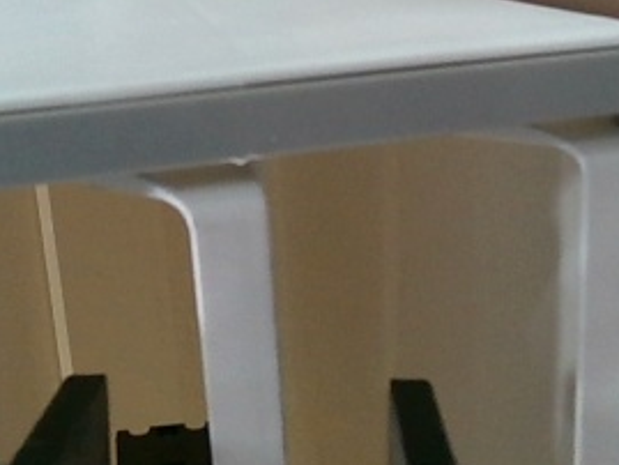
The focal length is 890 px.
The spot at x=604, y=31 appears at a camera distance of 14.5 cm.
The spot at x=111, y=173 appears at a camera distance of 12.3 cm.
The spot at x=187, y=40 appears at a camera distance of 16.5 cm.
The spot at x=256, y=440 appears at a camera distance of 14.6 cm.
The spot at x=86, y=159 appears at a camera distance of 12.1 cm.
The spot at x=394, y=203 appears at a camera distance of 23.1 cm.
